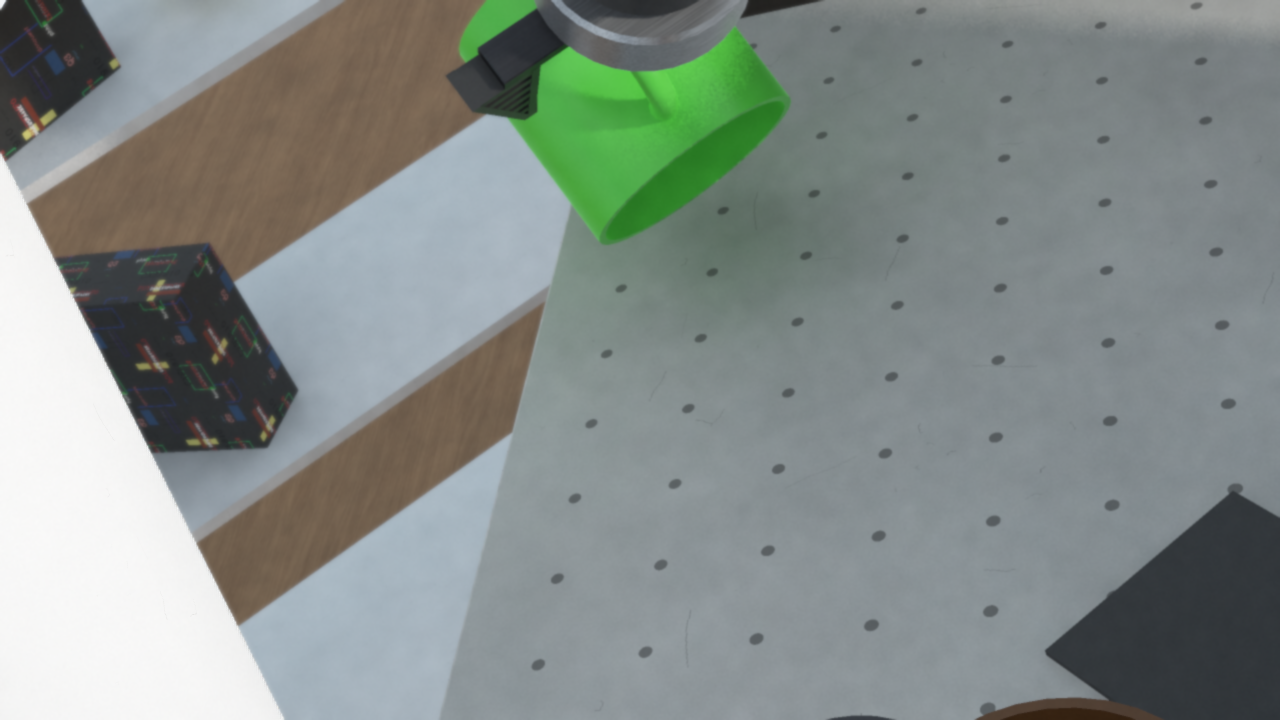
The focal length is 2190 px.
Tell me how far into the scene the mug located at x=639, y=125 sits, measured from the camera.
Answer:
About 30.6 inches.
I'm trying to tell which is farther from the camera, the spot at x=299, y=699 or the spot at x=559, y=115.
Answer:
The spot at x=299, y=699.
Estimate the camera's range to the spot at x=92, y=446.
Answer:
About 13.6 inches.
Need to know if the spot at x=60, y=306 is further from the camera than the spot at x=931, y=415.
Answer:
No.
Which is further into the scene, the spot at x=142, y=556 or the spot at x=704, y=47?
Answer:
The spot at x=704, y=47.
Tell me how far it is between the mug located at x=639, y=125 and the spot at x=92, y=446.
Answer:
About 17.8 inches.
